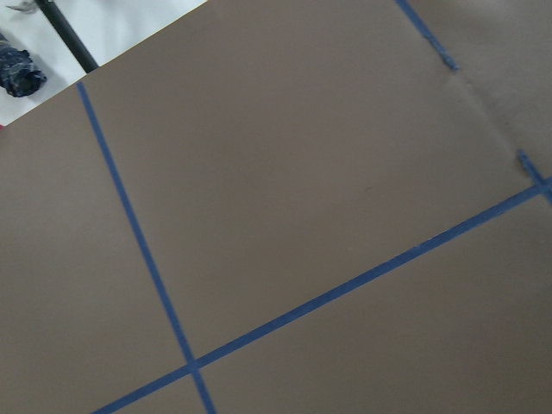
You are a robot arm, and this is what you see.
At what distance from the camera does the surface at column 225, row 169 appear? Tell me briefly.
I'd estimate 46.2cm.
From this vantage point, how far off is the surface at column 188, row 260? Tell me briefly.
It's about 44.9cm away.
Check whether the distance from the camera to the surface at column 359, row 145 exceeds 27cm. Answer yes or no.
Yes
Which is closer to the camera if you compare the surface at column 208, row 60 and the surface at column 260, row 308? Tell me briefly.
Should be the surface at column 260, row 308.
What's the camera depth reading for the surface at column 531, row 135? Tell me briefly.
Its depth is about 39.7cm.
